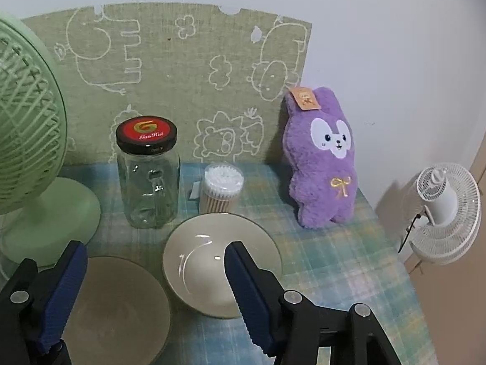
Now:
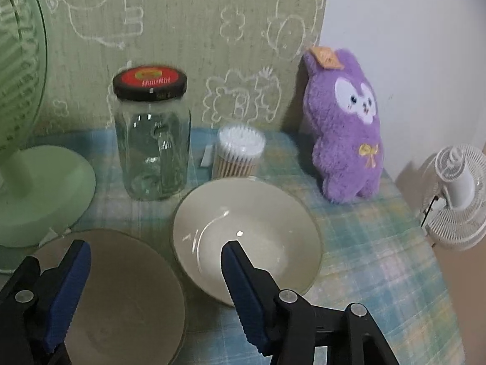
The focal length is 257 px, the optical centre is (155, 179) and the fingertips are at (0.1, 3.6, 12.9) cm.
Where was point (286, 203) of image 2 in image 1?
[257, 235]
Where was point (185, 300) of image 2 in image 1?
[171, 310]
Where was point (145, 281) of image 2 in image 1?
[141, 294]
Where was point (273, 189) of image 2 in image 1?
[247, 223]
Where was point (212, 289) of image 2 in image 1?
[194, 302]
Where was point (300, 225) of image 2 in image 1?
[266, 252]
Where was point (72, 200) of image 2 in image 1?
[80, 227]
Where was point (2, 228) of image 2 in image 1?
[19, 250]
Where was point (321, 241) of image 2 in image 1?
[285, 266]
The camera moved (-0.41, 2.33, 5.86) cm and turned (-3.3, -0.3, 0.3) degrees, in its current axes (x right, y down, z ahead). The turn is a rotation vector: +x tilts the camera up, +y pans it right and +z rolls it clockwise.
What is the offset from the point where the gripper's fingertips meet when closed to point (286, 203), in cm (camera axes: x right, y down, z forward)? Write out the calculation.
Match in image 1: (257, 235)
Lens distortion: too large to triangulate
Depth ≈ 20.8 cm
Right of the camera ≈ 11.7 cm
Down from the camera ≈ 2.1 cm
Offset = (right, down, depth) - fingertips = (11.7, 2.1, 20.8) - (0.1, 3.6, 12.9) = (11.6, -1.5, 7.9) cm
Is that point where the fingertips would close? no
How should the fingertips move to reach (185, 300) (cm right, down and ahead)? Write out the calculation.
Match in image 1: (171, 310)
Lens distortion: too large to triangulate
Depth ≈ 14.8 cm
Right of the camera ≈ 1.9 cm
Down from the camera ≈ 7.6 cm
Offset = (right, down, depth) - fingertips = (1.9, 7.6, 14.8) - (0.1, 3.6, 12.9) = (1.8, 4.0, 1.9) cm
Is that point where the fingertips would close? no
